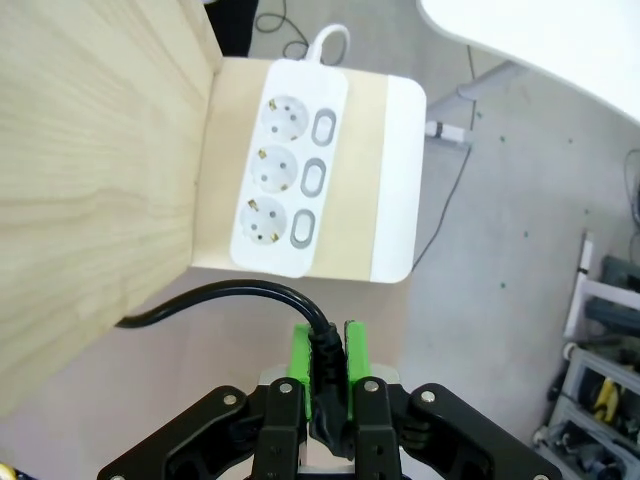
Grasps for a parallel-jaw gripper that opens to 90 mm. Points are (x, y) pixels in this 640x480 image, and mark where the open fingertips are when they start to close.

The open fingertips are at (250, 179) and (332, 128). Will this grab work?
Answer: No

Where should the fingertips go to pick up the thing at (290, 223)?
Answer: [[246, 128], [343, 148]]

